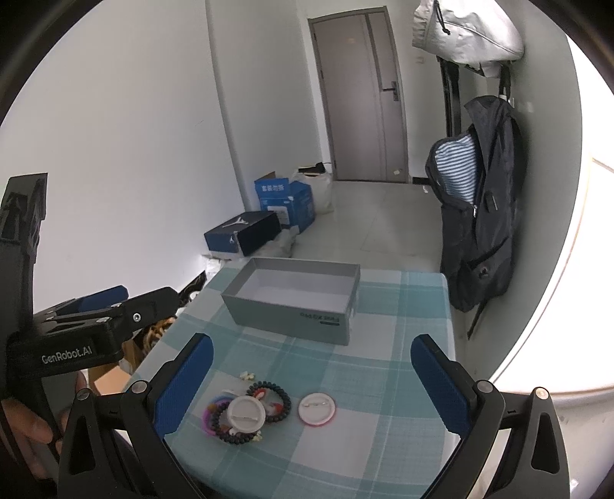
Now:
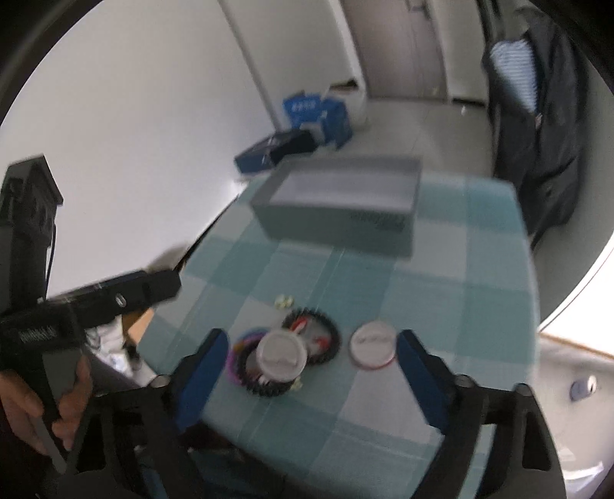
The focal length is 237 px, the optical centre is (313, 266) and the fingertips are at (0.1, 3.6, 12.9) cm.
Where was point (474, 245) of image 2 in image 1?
[402, 332]
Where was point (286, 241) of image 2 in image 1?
[249, 327]
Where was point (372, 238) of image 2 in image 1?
[316, 330]
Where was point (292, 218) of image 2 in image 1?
[255, 311]
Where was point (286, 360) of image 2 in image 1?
[250, 417]
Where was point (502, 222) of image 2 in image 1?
[430, 310]
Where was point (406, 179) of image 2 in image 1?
[347, 280]
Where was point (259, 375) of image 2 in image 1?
[229, 429]
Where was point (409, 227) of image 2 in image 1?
[344, 323]
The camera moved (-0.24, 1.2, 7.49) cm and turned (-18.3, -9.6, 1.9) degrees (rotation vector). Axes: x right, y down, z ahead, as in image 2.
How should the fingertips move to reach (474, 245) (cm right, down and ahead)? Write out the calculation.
In image 1: (402, 332)
Lens distortion: too large to triangulate
Depth ≈ 20.9 cm
Right of the camera ≈ 17.1 cm
Down from the camera ≈ -2.3 cm
Offset = (right, down, depth) - fingertips = (17.1, -2.3, 20.9) - (0.1, 3.6, 12.9) = (17.0, -5.9, 8.0) cm
Is that point where the fingertips would close? no
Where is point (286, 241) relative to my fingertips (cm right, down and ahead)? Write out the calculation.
In image 1: (249, 327)
Lens distortion: too large to triangulate
Depth ≈ 29.5 cm
Right of the camera = (x - centre x) · depth / focal length = (286 - 313) · 29.5 / 237 = -3.4 cm
Down from the camera = (y - centre y) · depth / focal length = (241 - 266) · 29.5 / 237 = -3.1 cm
Offset = (right, down, depth) - fingertips = (-3.4, -3.1, 29.5) - (0.1, 3.6, 12.9) = (-3.5, -6.7, 16.6) cm
Is that point where the fingertips would close? no
